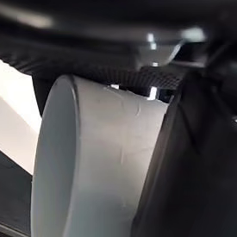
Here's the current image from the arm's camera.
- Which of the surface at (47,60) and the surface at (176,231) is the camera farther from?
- Given the surface at (47,60) and the surface at (176,231), the farther one from the lens is the surface at (47,60).
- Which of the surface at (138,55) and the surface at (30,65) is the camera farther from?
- Given the surface at (138,55) and the surface at (30,65), the farther one from the lens is the surface at (30,65).
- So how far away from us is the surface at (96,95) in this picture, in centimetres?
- From where the picture was taken, the surface at (96,95) is about 9.3 centimeters away.
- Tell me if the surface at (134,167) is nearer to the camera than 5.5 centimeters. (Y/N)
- N
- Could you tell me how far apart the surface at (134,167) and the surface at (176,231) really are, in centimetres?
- A straight line from the surface at (134,167) to the surface at (176,231) would be 3.1 centimeters long.
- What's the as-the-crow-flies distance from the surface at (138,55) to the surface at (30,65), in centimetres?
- A straight line from the surface at (138,55) to the surface at (30,65) would be 4.5 centimeters long.
